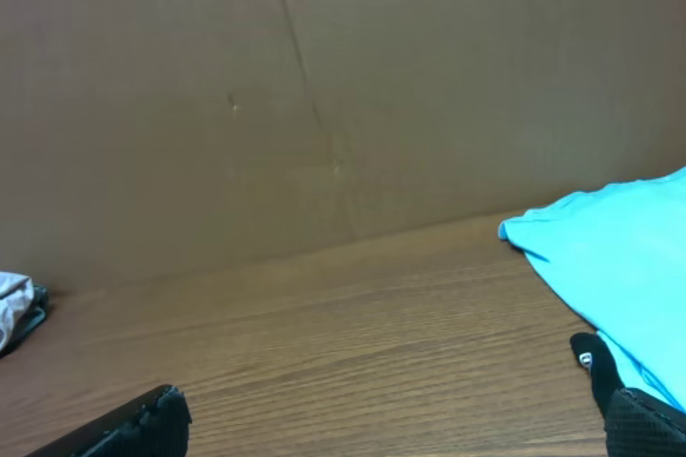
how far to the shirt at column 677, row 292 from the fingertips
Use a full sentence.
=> The distance from the fingertips to the shirt at column 677, row 292 is 365 mm.
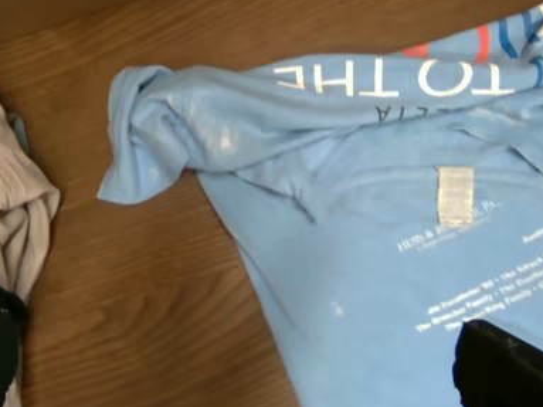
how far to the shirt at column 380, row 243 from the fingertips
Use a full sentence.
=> The distance from the fingertips to the shirt at column 380, row 243 is 298 mm.
